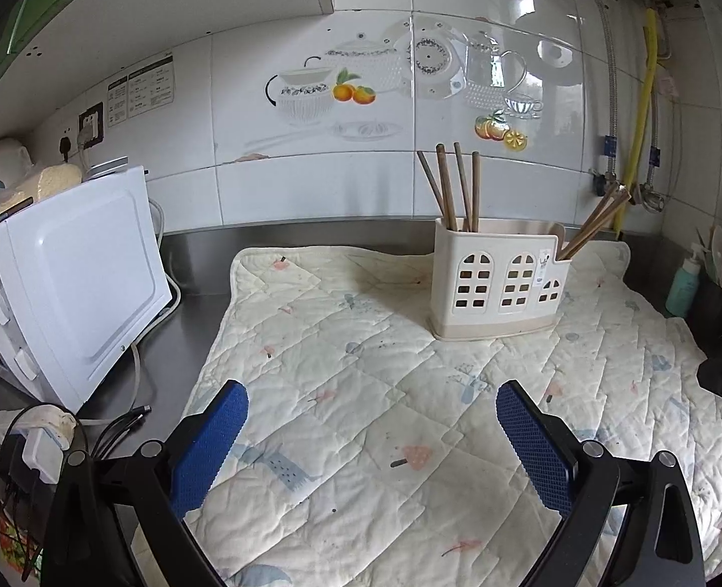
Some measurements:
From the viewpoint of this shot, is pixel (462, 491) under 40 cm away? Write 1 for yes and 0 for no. 1
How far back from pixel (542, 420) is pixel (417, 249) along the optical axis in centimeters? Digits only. 42.3
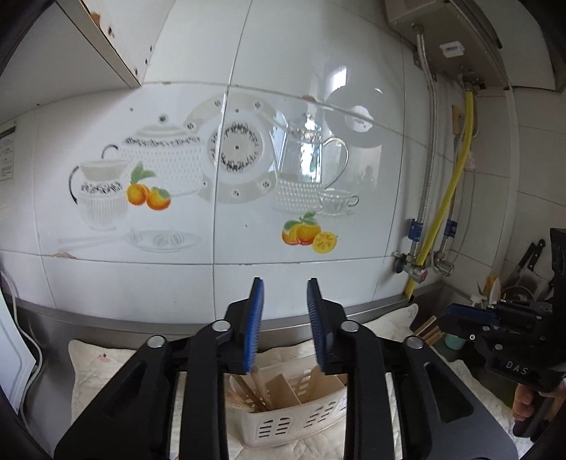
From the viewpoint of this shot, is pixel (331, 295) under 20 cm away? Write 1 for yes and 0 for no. 0
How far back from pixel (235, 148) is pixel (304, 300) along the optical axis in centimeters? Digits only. 10.7
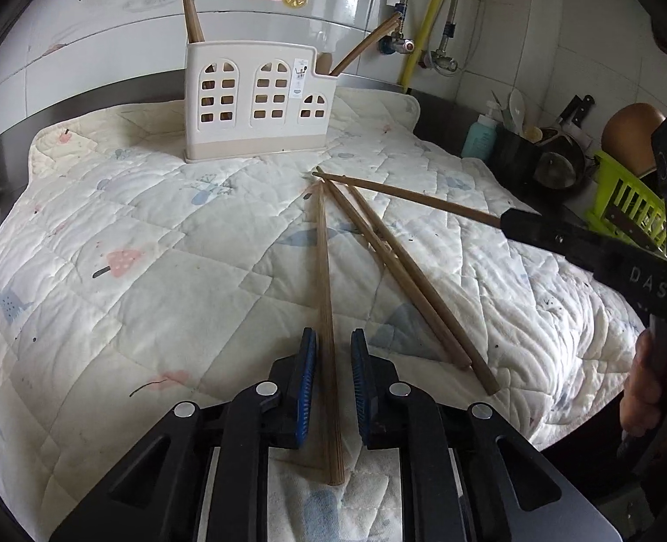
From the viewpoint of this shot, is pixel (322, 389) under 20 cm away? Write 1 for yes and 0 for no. 1
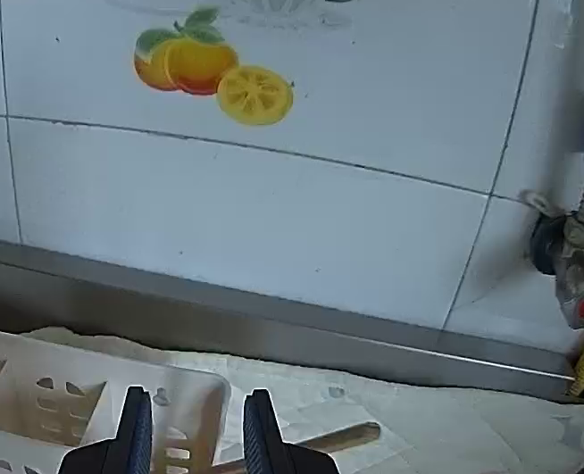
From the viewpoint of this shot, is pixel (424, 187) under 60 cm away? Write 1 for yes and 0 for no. 1
